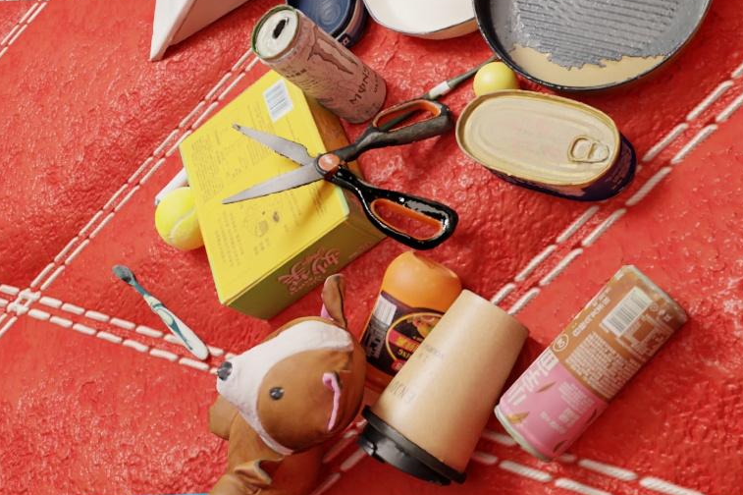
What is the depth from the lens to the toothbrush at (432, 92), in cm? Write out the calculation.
Edge pixels: (382, 130), (495, 55)
Actual span across the view: about 12.8 cm
Span in pixels = sqrt((495 - 382)^2 + (130 - 55)^2) = 136 px
Focal length: about 900 px
Distance = focal length * actual span / span in pixels = 900 * 12.8 / 136 = 84.7 cm
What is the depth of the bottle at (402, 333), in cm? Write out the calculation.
Edge pixels: (461, 281), (365, 403)
Actual span across the view: about 13.0 cm
Span in pixels = sqrt((461 - 365)^2 + (403 - 281)^2) = 155 px
Distance = focal length * actual span / span in pixels = 900 * 13.0 / 155 = 75.5 cm
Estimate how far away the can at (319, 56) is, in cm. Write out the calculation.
Edge pixels: (259, 19), (381, 108)
Actual span across the view: about 14.4 cm
Span in pixels = sqrt((381 - 259)^2 + (108 - 19)^2) = 151 px
Distance = focal length * actual span / span in pixels = 900 * 14.4 / 151 = 85.8 cm
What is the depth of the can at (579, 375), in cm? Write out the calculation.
Edge pixels: (660, 287), (517, 443)
Actual span across the view: about 15.2 cm
Span in pixels = sqrt((660 - 517)^2 + (443 - 287)^2) = 212 px
Distance = focal length * actual span / span in pixels = 900 * 15.2 / 212 = 64.5 cm
